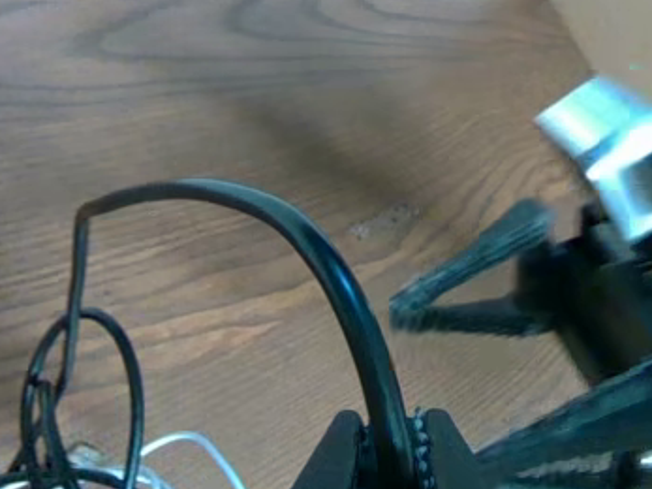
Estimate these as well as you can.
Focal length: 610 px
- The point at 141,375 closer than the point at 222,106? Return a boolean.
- True
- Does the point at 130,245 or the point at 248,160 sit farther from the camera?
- The point at 248,160
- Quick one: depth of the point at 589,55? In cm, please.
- 85.6 cm
